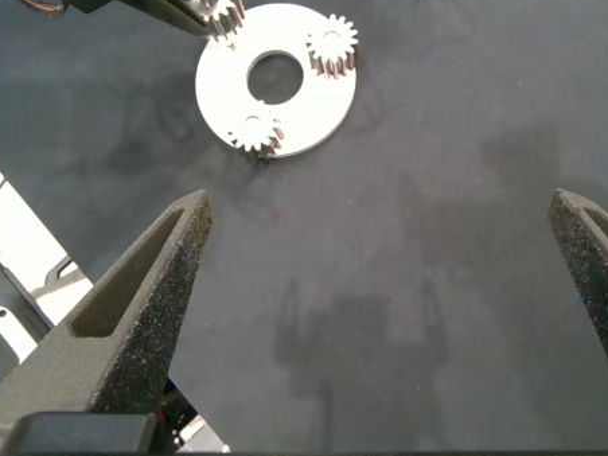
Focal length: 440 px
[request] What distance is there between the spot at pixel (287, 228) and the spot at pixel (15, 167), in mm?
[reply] 250 millimetres
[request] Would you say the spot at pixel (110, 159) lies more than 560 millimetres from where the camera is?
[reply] no
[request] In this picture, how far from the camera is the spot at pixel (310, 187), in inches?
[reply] 14.2 inches
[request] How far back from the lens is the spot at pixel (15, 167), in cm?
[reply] 40.4 centimetres
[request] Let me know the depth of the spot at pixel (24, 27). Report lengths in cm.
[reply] 42.4 centimetres
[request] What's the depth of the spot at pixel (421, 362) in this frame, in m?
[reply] 0.328 metres
